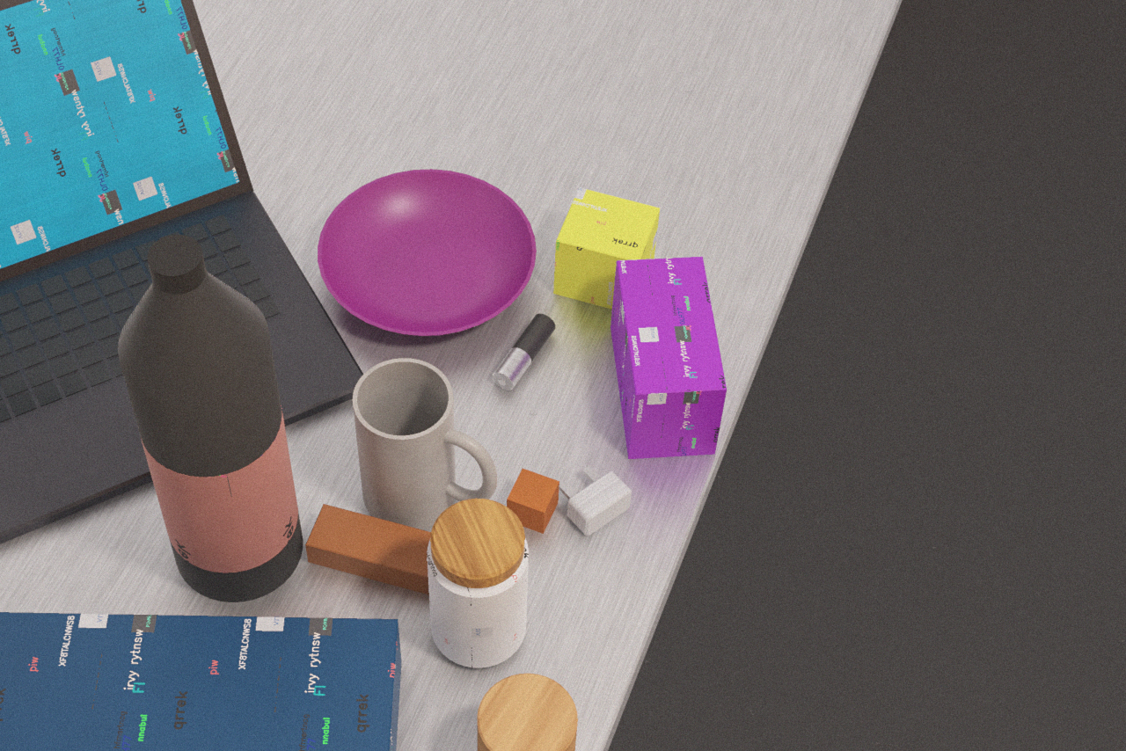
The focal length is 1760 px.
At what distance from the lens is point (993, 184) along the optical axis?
8.024 ft

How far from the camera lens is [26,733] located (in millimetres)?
1068

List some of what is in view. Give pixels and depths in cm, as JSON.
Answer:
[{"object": "block", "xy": [534, 499], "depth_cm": 121.9}, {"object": "bowl", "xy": [427, 252], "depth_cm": 138.1}]

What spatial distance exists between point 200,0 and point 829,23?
21.89 inches

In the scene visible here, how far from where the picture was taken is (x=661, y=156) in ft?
4.777

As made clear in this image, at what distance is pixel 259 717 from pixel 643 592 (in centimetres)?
28.1

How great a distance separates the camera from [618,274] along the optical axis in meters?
1.274

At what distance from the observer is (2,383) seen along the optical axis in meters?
1.281

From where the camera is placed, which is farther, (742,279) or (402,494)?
(742,279)

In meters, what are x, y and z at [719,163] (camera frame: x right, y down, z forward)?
(0.129, -0.175, 1.454)

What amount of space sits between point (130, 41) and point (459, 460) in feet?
1.327

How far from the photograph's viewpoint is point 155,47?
52.55 inches

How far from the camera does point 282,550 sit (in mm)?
1177

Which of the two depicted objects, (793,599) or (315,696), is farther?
(793,599)

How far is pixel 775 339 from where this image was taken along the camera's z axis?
227.0cm

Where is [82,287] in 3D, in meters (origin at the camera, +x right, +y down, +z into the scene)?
(-0.365, -0.067, 1.337)

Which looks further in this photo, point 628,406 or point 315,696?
point 628,406

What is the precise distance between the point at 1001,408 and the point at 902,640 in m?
0.368
